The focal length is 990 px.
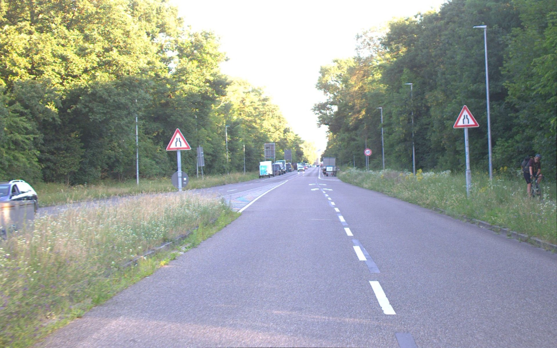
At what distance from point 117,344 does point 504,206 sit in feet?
63.5

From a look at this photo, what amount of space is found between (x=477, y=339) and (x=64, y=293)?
375 centimetres

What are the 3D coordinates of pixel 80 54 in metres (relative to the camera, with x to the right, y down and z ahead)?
(-13.97, -8.21, 70.88)

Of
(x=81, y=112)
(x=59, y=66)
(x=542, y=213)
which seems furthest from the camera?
(x=81, y=112)

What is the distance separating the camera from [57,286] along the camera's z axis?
10.5 metres

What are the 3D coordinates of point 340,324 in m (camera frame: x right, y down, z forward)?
(0.63, 1.50, 9.76)

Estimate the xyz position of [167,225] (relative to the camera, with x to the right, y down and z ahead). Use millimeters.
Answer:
(-2154, 1082, 19628)

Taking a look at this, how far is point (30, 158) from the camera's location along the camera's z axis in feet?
214

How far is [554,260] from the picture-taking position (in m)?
16.5

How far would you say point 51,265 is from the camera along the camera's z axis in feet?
35.3

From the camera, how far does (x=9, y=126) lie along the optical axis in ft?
199

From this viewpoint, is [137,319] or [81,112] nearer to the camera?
[137,319]

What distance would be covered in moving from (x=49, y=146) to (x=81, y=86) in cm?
574

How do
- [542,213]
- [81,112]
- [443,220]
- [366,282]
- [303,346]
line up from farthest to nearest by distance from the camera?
1. [81,112]
2. [443,220]
3. [542,213]
4. [366,282]
5. [303,346]

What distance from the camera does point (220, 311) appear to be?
10484 mm

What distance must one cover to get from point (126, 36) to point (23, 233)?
211 ft

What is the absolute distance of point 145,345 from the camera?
8.55m

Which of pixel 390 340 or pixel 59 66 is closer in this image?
pixel 390 340

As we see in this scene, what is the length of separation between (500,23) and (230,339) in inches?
1920

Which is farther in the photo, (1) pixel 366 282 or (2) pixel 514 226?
(2) pixel 514 226

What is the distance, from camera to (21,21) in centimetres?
7717

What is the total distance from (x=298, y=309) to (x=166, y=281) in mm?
3353

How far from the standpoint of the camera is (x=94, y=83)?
71.9 m
